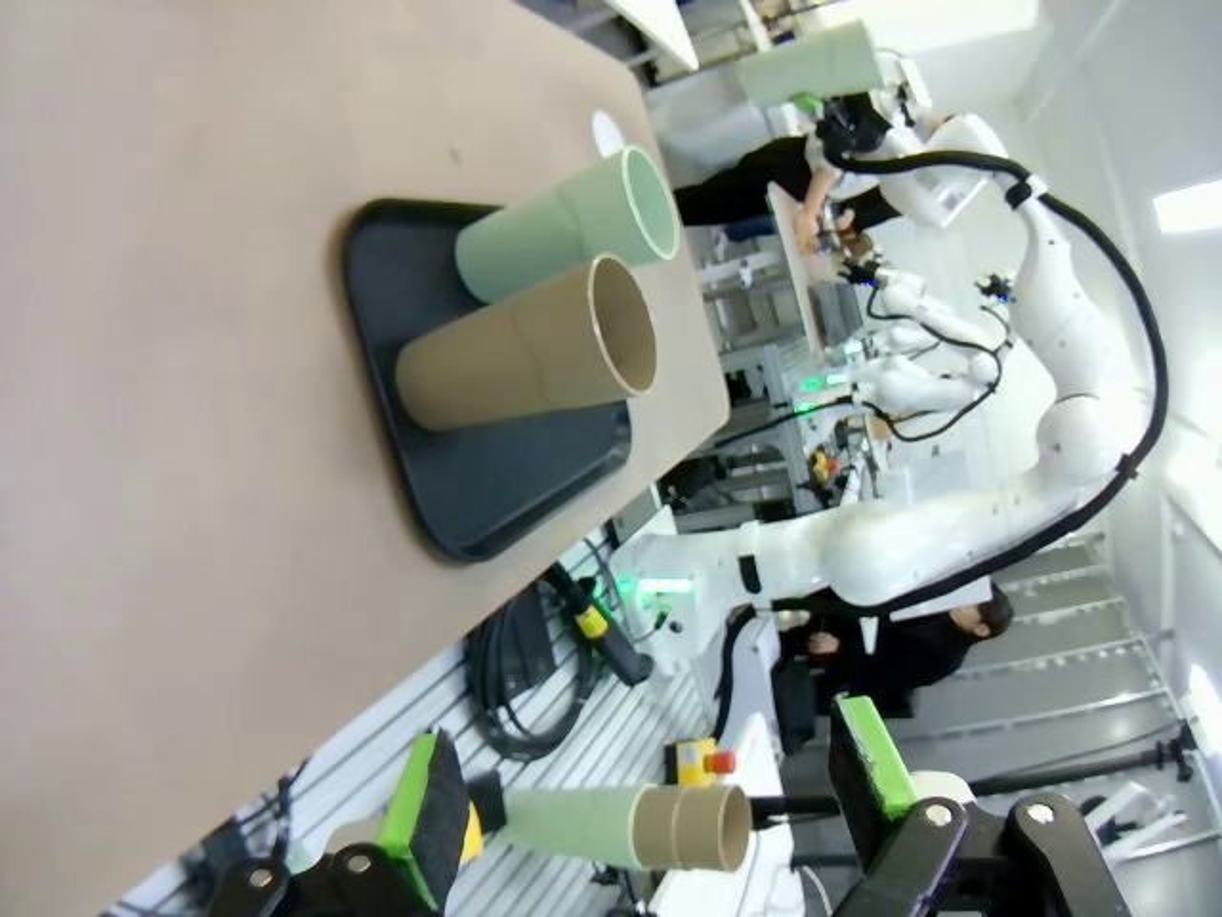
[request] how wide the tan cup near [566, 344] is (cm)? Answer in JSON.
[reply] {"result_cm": 7.2}
